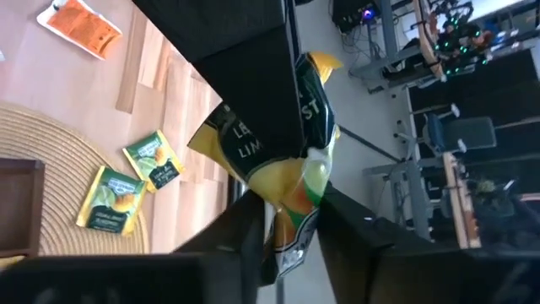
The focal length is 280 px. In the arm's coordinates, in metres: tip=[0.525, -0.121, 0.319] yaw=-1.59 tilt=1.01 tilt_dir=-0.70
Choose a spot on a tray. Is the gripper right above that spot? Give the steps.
Tray: at (21, 171)
Spot straight below the gripper: (81, 231)
Offset right in the picture ≈ -0.070 m
Offset up in the picture ≈ 0.052 m
Picture right, in the arm's axes = (cos(yaw), sin(yaw)) = (cos(-1.59), sin(-1.59)) = (-0.019, -1.000)
Picture up, in the arm's axes = (-sin(yaw), cos(yaw)) = (1.000, -0.019)
Move = offset right × picture right + offset up × picture up = -0.070 × (-0.019, -1.000) + 0.052 × (1.000, -0.019) = (0.053, 0.069) m
Goal = tip + move = (0.525, -0.121) + (0.053, 0.069) = (0.578, -0.052) m
Length of the move = √(0.053² + 0.069²) = 0.087 m
Lined up (within 0.02 m)? 0.087 ≥ 0.02, so no
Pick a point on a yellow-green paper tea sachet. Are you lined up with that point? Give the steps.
Yellow-green paper tea sachet: at (150, 155)
Spot straight below the gripper: (81, 231)
Offset right in the picture ≈ 0.065 m
Offset up in the picture ≈ 0.110 m
Picture right, in the arm's axes = (cos(yaw), sin(yaw)) = (cos(-1.59), sin(-1.59)) = (-0.019, -1.000)
Picture up, in the arm's axes = (-sin(yaw), cos(yaw)) = (1.000, -0.019)
Move = offset right × picture right + offset up × picture up = 0.065 × (-0.019, -1.000) + 0.110 × (1.000, -0.019) = (0.109, -0.067) m
Goal = tip + move = (0.525, -0.121) + (0.109, -0.067) = (0.634, -0.188) m
Length of the move = √(0.109² + (-0.067)²) = 0.128 m
Lined up (within 0.02 m)? 0.128 ≥ 0.02, so no
